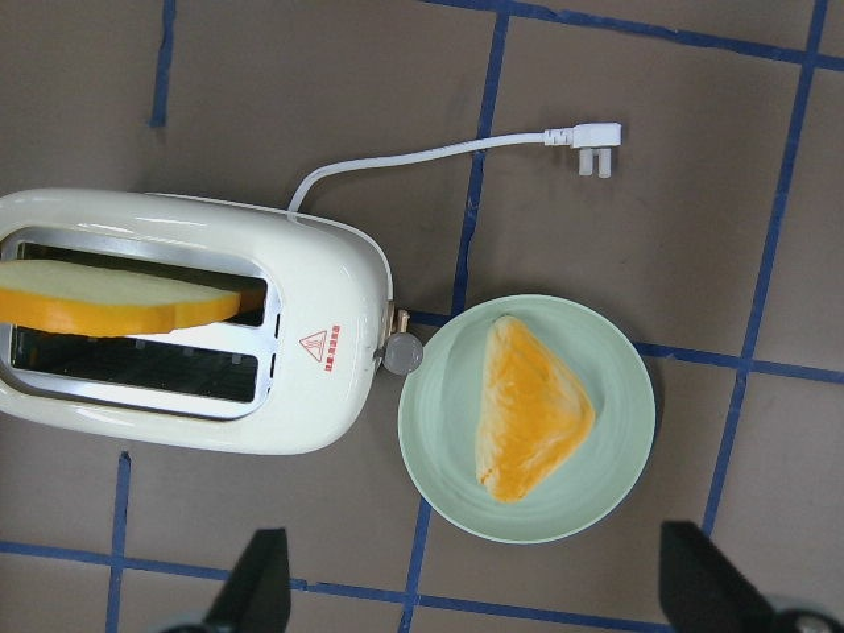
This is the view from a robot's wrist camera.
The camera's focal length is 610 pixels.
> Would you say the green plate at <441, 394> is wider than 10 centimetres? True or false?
true
